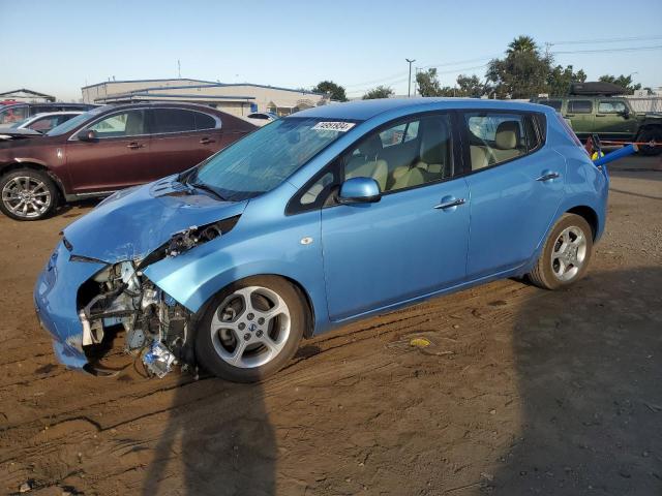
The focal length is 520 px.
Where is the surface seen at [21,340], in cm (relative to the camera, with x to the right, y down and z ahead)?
(-233, 70, 392)

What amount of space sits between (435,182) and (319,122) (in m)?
0.99

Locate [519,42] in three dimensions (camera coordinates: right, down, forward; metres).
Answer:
(21.70, -23.60, 59.81)

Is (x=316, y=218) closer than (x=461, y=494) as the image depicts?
No

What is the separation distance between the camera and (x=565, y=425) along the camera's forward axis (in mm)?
2871

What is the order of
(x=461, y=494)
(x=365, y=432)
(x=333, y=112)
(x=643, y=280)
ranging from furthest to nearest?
(x=643, y=280) → (x=333, y=112) → (x=365, y=432) → (x=461, y=494)

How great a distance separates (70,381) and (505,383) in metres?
2.80

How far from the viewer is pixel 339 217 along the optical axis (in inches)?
132

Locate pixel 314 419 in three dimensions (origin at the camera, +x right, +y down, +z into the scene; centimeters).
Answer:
(-9, 98, 298)

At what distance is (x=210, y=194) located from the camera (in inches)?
142

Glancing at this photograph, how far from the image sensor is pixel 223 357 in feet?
10.5

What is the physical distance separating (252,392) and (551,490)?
5.70ft

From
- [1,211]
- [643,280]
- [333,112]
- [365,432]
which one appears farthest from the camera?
[1,211]

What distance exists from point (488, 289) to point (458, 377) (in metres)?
1.74

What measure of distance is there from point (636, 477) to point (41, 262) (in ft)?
18.9

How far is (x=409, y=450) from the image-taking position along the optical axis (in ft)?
8.87

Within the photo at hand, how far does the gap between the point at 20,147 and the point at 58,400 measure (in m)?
5.80

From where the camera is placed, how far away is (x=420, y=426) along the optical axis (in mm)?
2896

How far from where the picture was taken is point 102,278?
3205 mm

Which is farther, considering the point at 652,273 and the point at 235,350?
the point at 652,273

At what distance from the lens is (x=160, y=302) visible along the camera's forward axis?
3092mm

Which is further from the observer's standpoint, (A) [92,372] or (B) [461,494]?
(A) [92,372]

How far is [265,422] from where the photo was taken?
9.68 ft
